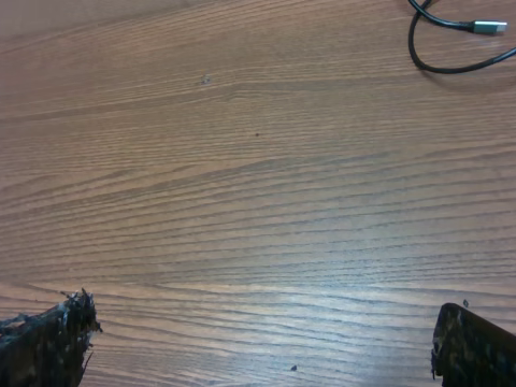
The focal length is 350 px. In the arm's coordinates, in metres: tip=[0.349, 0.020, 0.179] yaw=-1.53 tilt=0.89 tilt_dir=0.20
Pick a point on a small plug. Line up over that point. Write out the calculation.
Small plug: at (488, 27)
Spot straight below the gripper: (313, 345)
Offset right in the picture ≈ 0.190 m
Offset up in the picture ≈ 0.294 m
Picture right, in the arm's axes = (cos(yaw), sin(yaw)) = (cos(-1.53), sin(-1.53)) = (0.041, -0.999)
Picture up, in the arm's axes = (-sin(yaw), cos(yaw)) = (0.999, 0.041)
Move = offset right × picture right + offset up × picture up = 0.190 × (0.041, -0.999) + 0.294 × (0.999, 0.041) = (0.301, -0.178) m
New position = tip + move = (0.349, 0.020) + (0.301, -0.178) = (0.650, -0.158) m
Distance to move = √(0.301² + (-0.178)²) = 0.350 m
Already lined up (within 0.02 m)? 0.350 ≥ 0.02, so no
